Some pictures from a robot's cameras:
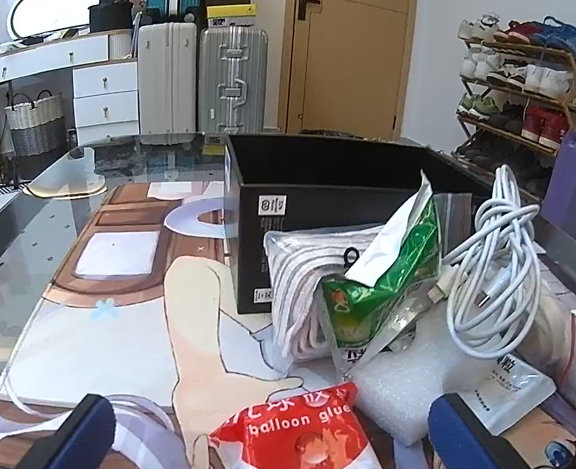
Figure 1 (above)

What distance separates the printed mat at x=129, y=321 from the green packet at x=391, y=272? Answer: 5.5 inches
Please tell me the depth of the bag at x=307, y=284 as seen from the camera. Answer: 5.9 inches
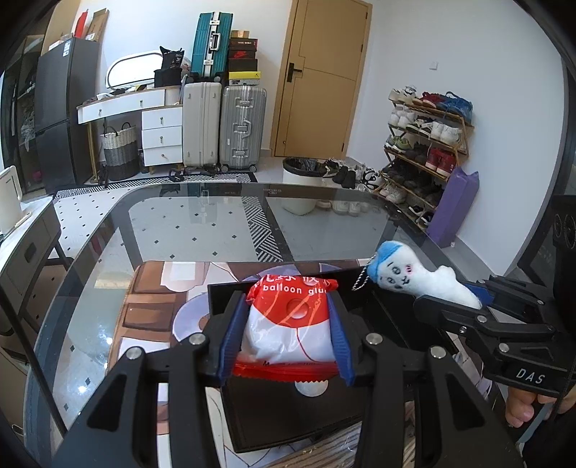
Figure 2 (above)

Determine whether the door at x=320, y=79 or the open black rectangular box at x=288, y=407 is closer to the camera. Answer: the open black rectangular box
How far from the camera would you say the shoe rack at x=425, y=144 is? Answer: 51.8 inches
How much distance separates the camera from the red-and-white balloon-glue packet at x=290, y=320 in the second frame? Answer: 4.0 inches
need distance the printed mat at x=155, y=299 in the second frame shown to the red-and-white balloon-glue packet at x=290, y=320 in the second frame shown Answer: 7.5 inches
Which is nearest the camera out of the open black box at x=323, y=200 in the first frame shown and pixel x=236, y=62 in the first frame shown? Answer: the open black box at x=323, y=200 in the first frame shown
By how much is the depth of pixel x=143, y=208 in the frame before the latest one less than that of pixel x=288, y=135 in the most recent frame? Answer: 73.7 inches
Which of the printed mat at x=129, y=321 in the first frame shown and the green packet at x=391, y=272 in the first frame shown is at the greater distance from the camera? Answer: the printed mat
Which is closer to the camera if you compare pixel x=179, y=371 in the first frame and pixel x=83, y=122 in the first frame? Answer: pixel x=179, y=371 in the first frame
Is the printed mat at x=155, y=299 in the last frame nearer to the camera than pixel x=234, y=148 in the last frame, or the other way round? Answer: the printed mat at x=155, y=299 in the last frame
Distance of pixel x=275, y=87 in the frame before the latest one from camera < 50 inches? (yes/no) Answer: no
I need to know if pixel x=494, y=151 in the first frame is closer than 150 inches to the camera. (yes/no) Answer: yes
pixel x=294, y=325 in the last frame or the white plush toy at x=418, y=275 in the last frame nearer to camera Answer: pixel x=294, y=325 in the last frame
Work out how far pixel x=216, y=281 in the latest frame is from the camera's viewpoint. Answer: 10.0 inches
